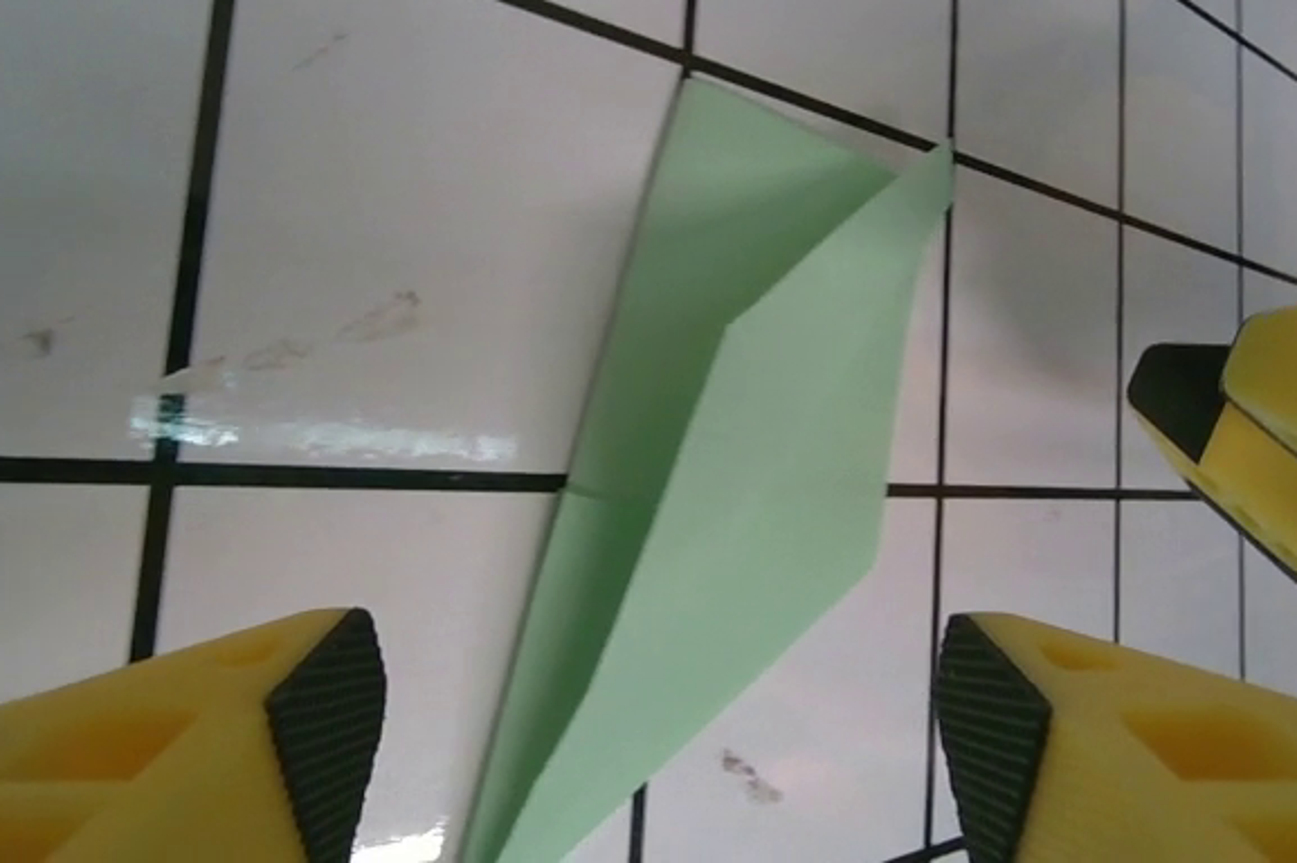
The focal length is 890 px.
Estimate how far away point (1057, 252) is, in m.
0.298
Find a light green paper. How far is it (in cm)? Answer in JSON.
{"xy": [720, 509], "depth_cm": 21.0}
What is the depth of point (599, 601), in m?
0.190
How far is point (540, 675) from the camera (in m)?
0.181
